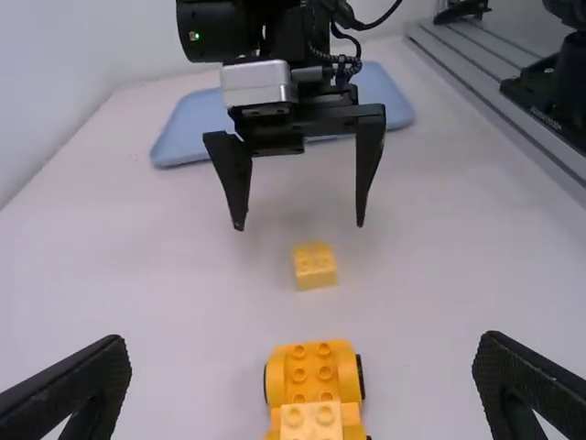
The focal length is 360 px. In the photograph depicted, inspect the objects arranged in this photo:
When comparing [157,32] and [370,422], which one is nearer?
[370,422]

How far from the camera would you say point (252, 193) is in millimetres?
421

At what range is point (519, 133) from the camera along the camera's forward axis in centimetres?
40.9

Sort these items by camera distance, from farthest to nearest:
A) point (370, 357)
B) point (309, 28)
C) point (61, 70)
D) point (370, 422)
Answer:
point (61, 70) > point (309, 28) > point (370, 357) > point (370, 422)

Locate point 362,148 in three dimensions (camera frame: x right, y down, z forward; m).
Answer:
(0.044, -0.054, 0.257)

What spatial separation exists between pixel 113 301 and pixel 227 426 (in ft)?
0.554

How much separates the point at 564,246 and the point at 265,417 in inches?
10.67

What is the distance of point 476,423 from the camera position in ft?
0.676

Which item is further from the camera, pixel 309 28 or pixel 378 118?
pixel 309 28

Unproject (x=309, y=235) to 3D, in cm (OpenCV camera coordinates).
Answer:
(0.9, 1.1, 35.2)

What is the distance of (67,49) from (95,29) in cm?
11.6

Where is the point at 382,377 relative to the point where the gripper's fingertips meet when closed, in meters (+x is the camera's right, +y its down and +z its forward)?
(0.053, 0.067, 0.140)

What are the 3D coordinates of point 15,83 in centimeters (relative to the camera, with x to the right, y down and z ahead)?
(-45.1, -22.0, 56.0)

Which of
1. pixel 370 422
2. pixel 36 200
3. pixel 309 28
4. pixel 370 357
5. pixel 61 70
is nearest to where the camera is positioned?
pixel 370 422

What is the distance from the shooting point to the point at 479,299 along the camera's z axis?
0.879 ft

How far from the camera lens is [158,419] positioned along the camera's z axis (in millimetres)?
236

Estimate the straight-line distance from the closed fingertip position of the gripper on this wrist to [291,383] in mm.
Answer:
138

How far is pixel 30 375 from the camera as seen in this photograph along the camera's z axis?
10.91 inches

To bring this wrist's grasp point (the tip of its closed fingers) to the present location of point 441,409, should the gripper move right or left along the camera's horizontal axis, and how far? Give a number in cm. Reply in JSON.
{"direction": "right", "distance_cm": 8.5}

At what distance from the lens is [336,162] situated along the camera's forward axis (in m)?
0.444

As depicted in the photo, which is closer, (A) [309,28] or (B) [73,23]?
(A) [309,28]

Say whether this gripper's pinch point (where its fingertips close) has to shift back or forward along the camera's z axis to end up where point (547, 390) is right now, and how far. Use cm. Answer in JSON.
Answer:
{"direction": "back", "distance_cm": 2.7}

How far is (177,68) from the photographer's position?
32.74 inches

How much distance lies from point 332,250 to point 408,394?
14.0cm

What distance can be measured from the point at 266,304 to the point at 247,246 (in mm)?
78

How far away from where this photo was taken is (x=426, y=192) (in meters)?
0.374

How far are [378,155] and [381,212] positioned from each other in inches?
4.34
